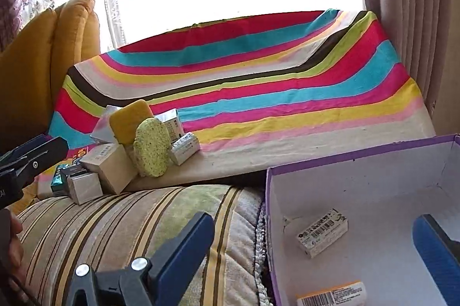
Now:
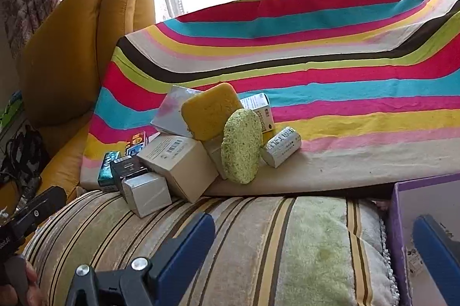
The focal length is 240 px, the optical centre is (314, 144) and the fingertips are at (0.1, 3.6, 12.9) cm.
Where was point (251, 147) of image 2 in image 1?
[159, 148]
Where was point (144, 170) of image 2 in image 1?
[84, 171]
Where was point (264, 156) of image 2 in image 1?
[171, 157]
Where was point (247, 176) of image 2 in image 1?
[155, 170]
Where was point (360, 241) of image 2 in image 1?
[230, 211]
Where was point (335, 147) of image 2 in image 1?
[228, 146]
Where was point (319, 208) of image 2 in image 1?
[203, 189]
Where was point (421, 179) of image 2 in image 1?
[291, 164]
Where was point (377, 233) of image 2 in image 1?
[253, 209]
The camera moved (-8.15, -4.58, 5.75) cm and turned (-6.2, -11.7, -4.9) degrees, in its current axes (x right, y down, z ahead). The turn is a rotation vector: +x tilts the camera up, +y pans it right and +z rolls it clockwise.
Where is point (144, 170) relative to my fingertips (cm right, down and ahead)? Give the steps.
In image 1: (84, 171)
Lens distortion: large, but it has little effect on this depth
Corrected for the turn = (84, 171) rotated by (6.2, 11.7, 4.9) degrees = (164, 128)
Parallax in y = 128 - 170 = -42 px
Pixels from centre = 128 - 144 = -16 px
Depth = (focal length · move down - pixels from centre · move ahead) / parallax = (240 · (-4.58) - (-16) · 5.75) / (-42) = (-1099.2 - (-92)) / (-42) = -1007.2 / (-42) = 24.0 cm
Right of the camera ≈ -21.0 cm
Down from the camera ≈ 3.3 cm
Offset = (right, down, depth) - fingertips = (-21.0, 3.3, 24.0) - (0.1, 3.6, 12.9) = (-21.1, -0.3, 11.1) cm
If I closed now, would that point be between the fingertips? no
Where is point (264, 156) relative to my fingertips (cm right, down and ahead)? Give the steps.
In image 1: (171, 157)
Lens distortion: large, but it has little effect on this depth
Corrected for the turn = (171, 157) rotated by (6.2, 11.7, 4.9) degrees = (231, 122)
Parallax in y = 122 - 156 = -34 px
Pixels from centre = 122 - 144 = -22 px
Depth = (focal length · move down - pixels from centre · move ahead) / parallax = (240 · (-4.58) - (-22) · 5.75) / (-34) = (-1099.2 - (-126.5)) / (-34) = -972.7 / (-34) = 28.6 cm
Right of the camera ≈ -6.1 cm
Down from the camera ≈ 1.5 cm
Offset = (right, down, depth) - fingertips = (-6.1, 1.5, 28.6) - (0.1, 3.6, 12.9) = (-6.2, -2.1, 15.7) cm
If I closed now, would that point be between the fingertips? no
